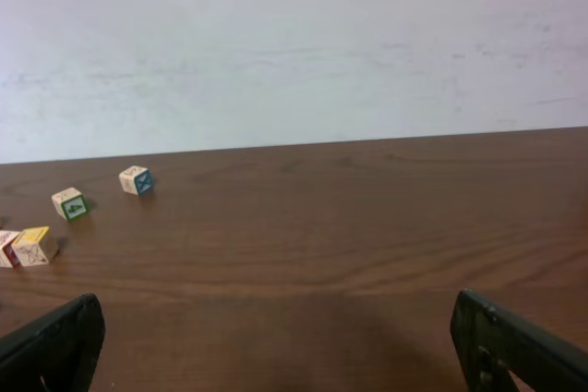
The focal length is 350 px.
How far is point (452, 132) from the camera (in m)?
0.595
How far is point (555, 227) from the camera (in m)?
0.374
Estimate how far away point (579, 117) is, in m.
0.580
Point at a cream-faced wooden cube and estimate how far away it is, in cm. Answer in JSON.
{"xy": [35, 245], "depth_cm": 37.0}
